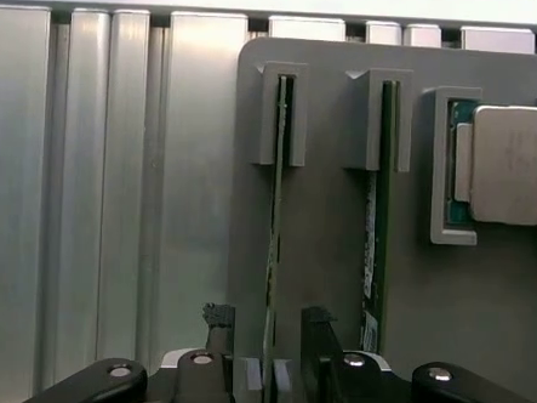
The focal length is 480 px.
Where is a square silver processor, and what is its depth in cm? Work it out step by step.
Pixel: (521, 172)
Opposite edges: (522, 107), (522, 225)
Size in pixels = 225 - 107 = 118 px
Physical size ~ 4.3 cm
Depth = focal length * physical size / size in pixels = 480 * 4.3 / 118 = 17.5 cm
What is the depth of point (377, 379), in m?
0.093
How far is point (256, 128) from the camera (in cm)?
18.3
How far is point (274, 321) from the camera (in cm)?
17.5
